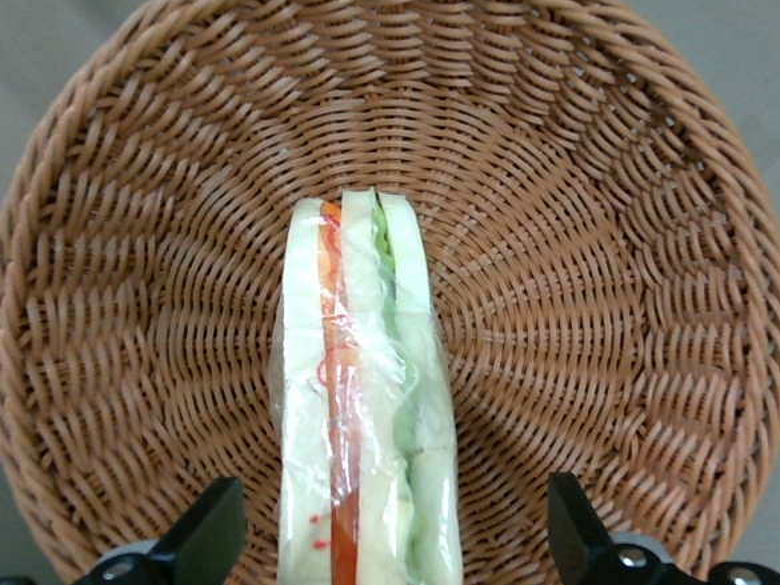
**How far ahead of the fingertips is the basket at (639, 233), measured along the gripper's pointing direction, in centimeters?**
about 6.8 cm

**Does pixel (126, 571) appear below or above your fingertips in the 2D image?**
below

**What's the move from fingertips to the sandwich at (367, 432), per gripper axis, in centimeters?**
left 0.5 cm; up 1.8 cm; back 2.0 cm

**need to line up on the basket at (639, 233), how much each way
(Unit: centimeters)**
right 10.1 cm; up 6.7 cm

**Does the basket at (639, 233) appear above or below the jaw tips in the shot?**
above

